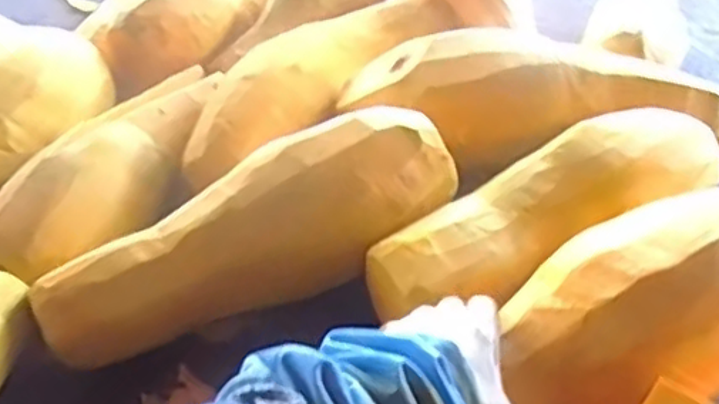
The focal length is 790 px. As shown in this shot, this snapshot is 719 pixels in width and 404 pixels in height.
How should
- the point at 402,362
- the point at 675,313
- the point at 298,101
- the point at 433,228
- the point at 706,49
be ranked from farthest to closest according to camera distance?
the point at 706,49 → the point at 298,101 → the point at 433,228 → the point at 675,313 → the point at 402,362

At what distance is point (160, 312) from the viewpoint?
0.671 metres

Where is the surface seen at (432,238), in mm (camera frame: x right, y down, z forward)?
(57, 29, 622)

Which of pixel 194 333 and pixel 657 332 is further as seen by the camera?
pixel 194 333

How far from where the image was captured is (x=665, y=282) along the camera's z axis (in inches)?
20.46

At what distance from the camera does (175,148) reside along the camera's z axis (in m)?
0.812

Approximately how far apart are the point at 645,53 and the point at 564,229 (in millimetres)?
296

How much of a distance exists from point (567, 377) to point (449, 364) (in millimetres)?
122

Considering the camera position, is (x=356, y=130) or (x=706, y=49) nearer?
(x=356, y=130)

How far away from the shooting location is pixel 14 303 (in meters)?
0.666

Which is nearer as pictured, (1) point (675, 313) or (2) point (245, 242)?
(1) point (675, 313)

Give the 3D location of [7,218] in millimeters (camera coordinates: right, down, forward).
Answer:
(-298, 14, 711)

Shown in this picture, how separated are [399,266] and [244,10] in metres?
0.493

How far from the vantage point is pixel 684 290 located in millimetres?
516

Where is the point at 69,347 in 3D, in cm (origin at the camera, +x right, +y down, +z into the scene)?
(-23.1, 11.7, 66.2)

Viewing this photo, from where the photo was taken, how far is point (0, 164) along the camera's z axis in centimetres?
77.8

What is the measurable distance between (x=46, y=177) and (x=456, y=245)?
0.374m

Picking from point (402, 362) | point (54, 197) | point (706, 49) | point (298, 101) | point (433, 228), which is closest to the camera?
point (402, 362)

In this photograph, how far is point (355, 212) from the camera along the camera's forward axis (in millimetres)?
656

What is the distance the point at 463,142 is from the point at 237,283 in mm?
253

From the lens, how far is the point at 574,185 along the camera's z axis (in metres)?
0.650

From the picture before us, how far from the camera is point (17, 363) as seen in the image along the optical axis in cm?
68.6

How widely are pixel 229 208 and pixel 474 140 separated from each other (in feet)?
0.807
